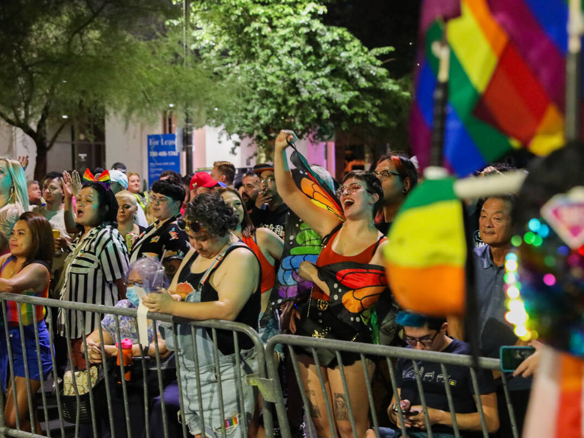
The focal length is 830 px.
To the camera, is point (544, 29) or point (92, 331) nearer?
point (544, 29)

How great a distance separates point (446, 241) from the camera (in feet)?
5.73

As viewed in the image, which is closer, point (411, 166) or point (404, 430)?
point (404, 430)

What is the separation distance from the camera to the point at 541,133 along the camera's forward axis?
6.04 feet

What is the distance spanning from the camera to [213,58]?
2378 cm

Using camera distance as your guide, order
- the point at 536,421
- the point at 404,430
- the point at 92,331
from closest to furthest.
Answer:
1. the point at 536,421
2. the point at 404,430
3. the point at 92,331

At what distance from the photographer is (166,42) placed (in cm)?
2243

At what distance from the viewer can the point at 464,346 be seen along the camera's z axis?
4.14 metres

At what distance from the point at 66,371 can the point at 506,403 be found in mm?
2929

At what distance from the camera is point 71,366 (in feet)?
16.9

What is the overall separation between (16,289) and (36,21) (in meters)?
14.7

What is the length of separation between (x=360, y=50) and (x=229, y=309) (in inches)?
817

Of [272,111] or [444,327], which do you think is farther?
[272,111]

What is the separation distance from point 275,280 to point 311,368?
1.36m

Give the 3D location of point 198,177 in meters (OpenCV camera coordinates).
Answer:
(-0.84, -0.37, 7.41)

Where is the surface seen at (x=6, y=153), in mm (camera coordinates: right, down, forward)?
(-8392, -1941, 24423)

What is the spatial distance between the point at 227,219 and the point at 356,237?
0.75m

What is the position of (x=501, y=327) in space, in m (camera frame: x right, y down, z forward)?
(1.01, 0.52, 3.99)

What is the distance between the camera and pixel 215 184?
712 centimetres

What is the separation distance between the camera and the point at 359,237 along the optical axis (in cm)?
483

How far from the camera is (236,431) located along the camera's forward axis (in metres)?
4.64

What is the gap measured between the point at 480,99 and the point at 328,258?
3.01 metres

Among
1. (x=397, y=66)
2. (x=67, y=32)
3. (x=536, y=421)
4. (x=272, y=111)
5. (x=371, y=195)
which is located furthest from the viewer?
(x=397, y=66)
